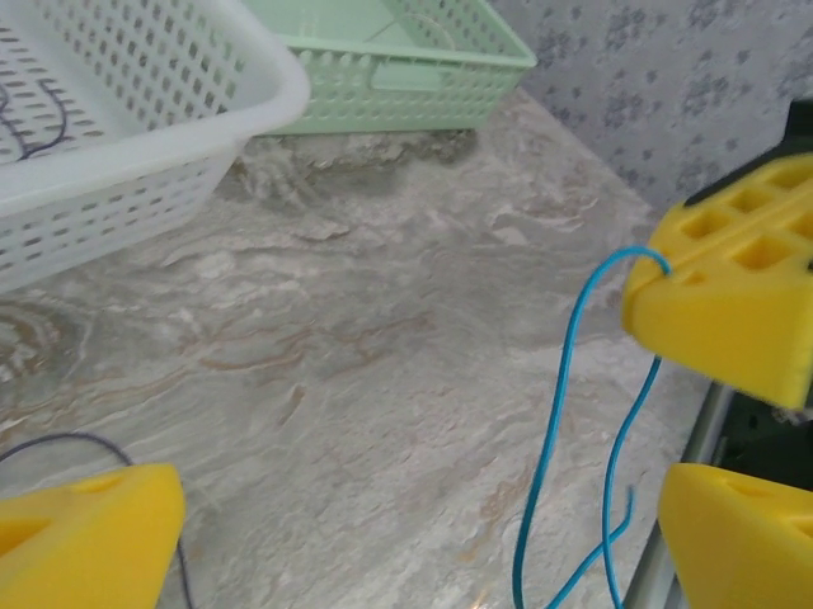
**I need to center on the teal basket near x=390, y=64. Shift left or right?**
left

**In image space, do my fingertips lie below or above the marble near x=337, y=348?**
below

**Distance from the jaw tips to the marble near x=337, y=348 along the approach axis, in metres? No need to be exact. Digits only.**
0.17

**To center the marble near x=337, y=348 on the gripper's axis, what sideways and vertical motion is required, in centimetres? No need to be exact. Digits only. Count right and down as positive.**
(-5, 7)

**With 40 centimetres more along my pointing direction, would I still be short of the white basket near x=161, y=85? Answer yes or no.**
no

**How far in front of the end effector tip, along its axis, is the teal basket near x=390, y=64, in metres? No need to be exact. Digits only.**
0.31

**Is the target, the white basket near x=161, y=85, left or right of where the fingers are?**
left

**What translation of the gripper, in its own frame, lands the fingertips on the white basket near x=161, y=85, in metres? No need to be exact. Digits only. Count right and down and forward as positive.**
(-0.14, -0.06, 0.23)

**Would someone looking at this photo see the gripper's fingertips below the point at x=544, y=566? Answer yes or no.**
no

